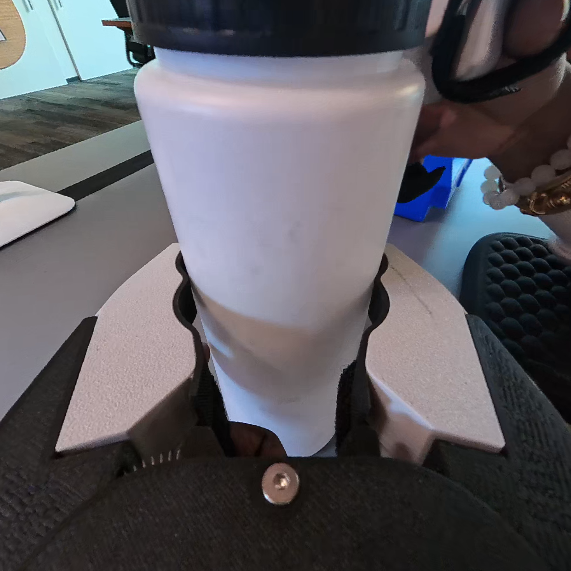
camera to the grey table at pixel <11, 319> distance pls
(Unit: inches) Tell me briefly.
In this image, the depth of the grey table at pixel <11, 319> is roughly 10 in.
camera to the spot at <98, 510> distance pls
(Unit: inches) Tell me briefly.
In this image, the depth of the spot at <98, 510> is roughly 2 in.
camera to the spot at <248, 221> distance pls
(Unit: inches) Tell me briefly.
In this image, the depth of the spot at <248, 221> is roughly 3 in.
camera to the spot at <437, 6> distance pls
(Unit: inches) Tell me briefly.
In this image, the depth of the spot at <437, 6> is roughly 5 in.
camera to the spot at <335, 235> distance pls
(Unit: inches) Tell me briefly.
In this image, the depth of the spot at <335, 235> is roughly 3 in.
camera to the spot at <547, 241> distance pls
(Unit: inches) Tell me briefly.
In this image, the depth of the spot at <547, 241> is roughly 11 in.
